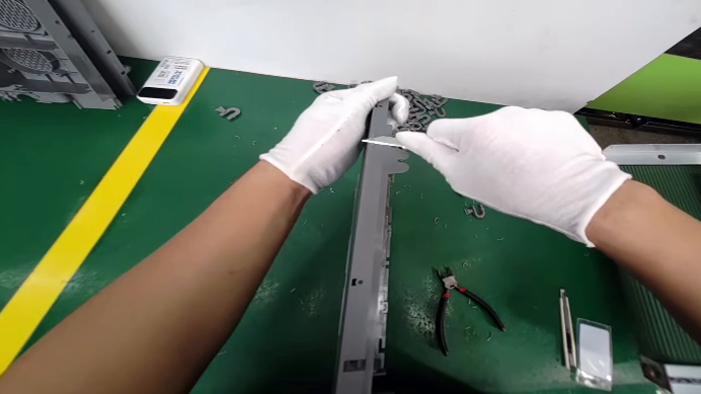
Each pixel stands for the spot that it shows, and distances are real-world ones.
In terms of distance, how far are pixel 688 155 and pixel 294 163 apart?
721mm

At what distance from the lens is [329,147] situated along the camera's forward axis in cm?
25.9

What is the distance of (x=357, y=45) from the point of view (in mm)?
619

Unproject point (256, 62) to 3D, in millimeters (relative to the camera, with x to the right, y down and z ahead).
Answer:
(-205, -385, 700)

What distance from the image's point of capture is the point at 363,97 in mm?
255

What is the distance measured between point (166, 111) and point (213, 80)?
12.1 cm

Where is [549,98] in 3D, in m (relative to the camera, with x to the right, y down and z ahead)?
(0.475, -0.308, 0.656)

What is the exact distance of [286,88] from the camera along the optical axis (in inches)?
28.56

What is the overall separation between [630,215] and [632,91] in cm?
108.3

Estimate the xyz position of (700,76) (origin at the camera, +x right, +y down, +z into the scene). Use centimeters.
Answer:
(95.9, -41.9, 62.2)

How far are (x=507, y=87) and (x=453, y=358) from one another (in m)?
0.69

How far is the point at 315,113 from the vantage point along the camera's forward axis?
0.27m

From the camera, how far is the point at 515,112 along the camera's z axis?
17.7 centimetres

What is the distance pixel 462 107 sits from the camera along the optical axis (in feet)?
2.50

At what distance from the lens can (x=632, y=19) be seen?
0.38m

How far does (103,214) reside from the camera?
25.60 inches
